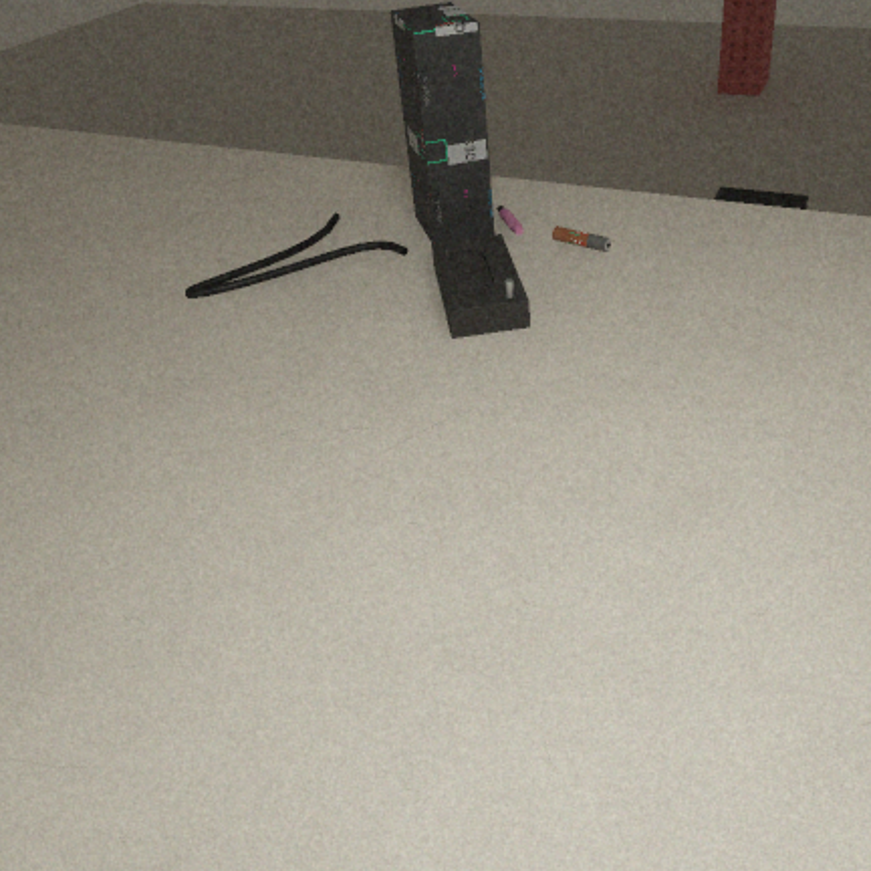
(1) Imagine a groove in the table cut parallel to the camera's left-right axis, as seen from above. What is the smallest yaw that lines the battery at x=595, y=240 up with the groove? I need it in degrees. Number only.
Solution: 37
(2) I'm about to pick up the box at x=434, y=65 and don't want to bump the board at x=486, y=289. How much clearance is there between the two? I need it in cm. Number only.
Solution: 2
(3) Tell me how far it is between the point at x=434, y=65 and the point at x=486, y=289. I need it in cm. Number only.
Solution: 15
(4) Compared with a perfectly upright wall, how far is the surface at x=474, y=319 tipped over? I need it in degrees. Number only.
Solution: 1
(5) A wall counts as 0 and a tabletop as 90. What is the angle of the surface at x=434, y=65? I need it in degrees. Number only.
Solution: 0
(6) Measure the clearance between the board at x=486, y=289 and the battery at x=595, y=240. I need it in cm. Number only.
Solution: 4
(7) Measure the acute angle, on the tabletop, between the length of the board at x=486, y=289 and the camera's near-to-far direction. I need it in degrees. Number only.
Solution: 2
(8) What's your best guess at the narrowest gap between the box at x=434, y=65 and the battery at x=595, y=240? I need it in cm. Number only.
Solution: 4
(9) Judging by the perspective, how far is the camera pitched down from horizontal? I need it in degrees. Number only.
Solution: 38
